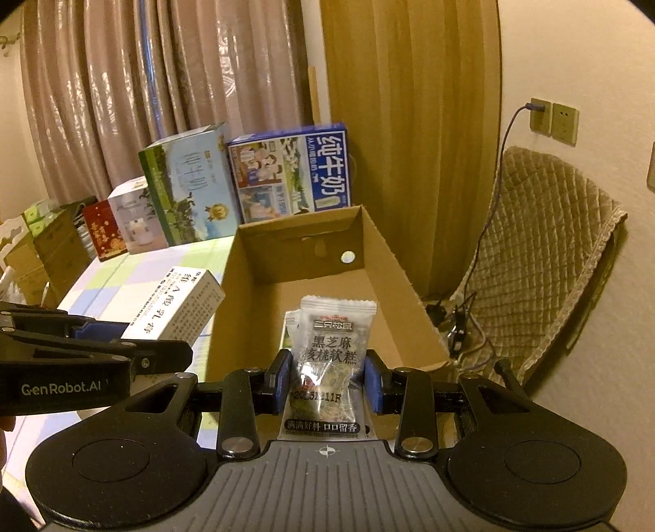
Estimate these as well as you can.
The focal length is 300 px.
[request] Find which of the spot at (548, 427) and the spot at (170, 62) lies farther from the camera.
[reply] spot at (170, 62)
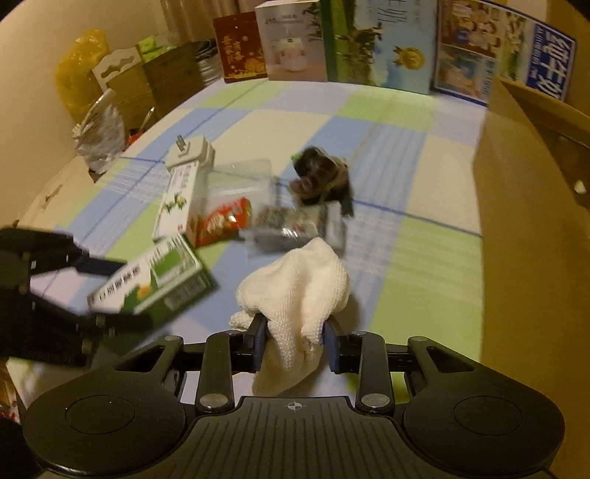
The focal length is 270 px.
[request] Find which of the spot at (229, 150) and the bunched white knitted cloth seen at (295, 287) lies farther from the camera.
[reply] spot at (229, 150)
